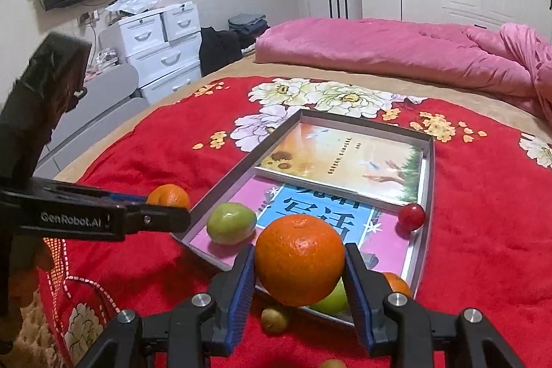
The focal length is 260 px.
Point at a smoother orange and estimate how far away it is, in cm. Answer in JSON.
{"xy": [300, 261], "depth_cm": 9.7}
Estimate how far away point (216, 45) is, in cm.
147.8
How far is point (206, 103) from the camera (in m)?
0.54
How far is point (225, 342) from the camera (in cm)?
6.3
